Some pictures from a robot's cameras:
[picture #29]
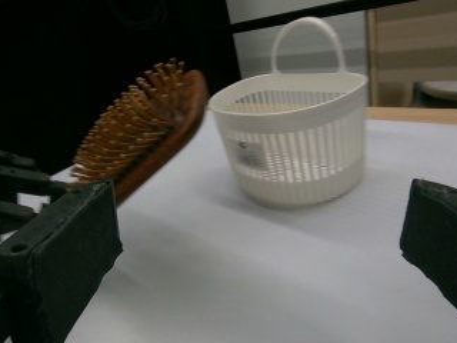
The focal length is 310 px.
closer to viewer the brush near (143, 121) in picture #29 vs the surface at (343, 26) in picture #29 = the brush near (143, 121) in picture #29
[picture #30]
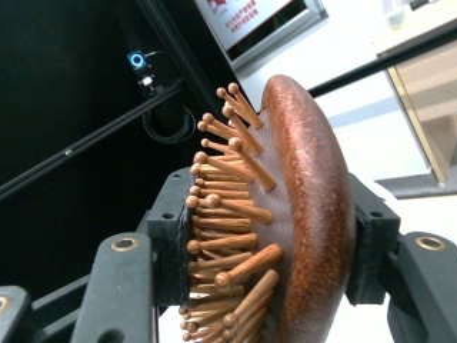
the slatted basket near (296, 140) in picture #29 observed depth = 0.26 metres
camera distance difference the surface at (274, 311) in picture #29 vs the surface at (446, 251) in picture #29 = 0.13 metres
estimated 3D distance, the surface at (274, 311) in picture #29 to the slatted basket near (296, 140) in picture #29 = 0.13 metres
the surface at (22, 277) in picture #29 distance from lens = 0.06 metres
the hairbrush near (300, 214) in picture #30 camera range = 0.07 metres
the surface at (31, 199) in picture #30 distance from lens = 1.17 metres
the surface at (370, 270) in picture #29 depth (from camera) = 0.22 metres
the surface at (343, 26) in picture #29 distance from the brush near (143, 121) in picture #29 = 1.41 metres
